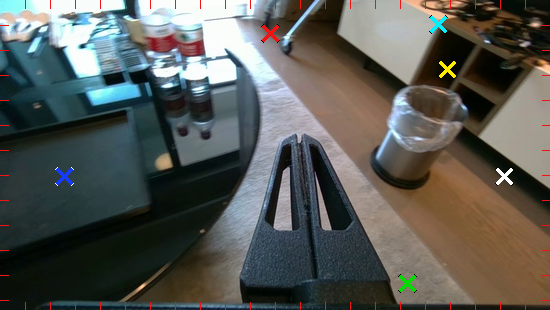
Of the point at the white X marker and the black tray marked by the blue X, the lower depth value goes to the black tray marked by the blue X.
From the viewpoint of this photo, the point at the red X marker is 182.4 cm away.
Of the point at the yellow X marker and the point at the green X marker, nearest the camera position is the point at the green X marker.
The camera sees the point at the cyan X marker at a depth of 109.1 cm.
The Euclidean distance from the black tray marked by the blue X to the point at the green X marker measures 84.5 cm.
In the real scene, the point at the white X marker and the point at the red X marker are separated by 147.8 cm, point to point.
